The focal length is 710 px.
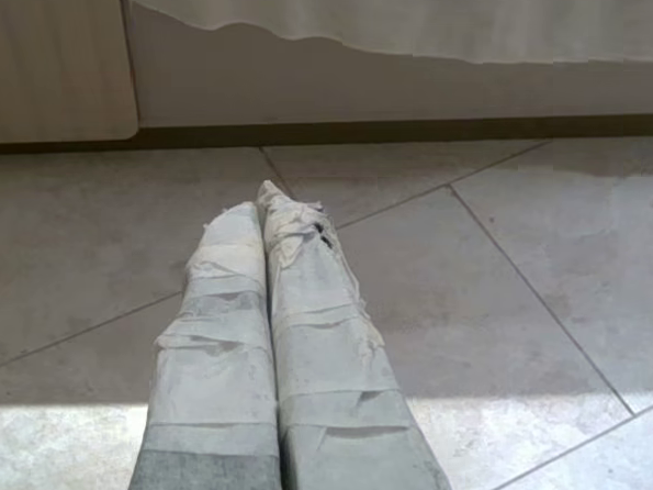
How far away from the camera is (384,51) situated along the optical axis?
762mm

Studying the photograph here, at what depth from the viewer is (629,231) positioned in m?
0.889

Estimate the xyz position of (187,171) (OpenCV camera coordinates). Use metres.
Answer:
(-0.177, -0.091, 0.868)

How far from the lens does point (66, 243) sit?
792 mm

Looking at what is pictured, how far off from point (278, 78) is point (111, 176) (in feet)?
0.789

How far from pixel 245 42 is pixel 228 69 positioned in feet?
0.145

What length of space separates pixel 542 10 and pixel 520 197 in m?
0.233

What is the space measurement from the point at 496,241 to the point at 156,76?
1.424 feet

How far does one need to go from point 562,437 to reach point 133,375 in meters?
0.435

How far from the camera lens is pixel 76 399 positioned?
688mm

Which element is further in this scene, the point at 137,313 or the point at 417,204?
the point at 417,204

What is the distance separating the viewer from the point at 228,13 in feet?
2.272

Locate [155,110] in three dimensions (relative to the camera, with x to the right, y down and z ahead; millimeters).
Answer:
(-205, -159, 816)

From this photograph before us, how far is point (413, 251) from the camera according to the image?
839 millimetres

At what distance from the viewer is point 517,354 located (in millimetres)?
781

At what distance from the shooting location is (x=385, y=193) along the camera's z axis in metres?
0.880

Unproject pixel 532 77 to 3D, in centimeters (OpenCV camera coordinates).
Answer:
(22.8, -18.9, 85.0)

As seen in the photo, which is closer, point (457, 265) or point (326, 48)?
point (326, 48)

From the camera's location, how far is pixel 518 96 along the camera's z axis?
87.7 centimetres

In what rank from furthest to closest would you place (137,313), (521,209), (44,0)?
(521,209), (137,313), (44,0)

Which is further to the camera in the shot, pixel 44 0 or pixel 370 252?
pixel 370 252

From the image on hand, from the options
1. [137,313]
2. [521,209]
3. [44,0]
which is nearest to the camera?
[44,0]

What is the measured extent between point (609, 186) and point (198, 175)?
50.3cm
